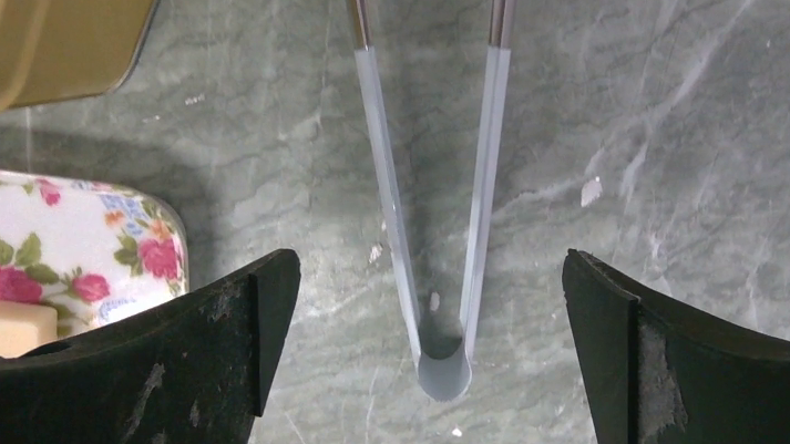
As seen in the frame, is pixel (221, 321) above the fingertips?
no
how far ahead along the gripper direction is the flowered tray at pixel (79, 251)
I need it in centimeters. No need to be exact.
2 cm
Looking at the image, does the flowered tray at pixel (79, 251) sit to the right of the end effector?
no
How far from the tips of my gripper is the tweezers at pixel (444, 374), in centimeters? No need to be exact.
8 cm
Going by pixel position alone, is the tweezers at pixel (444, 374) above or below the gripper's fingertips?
below
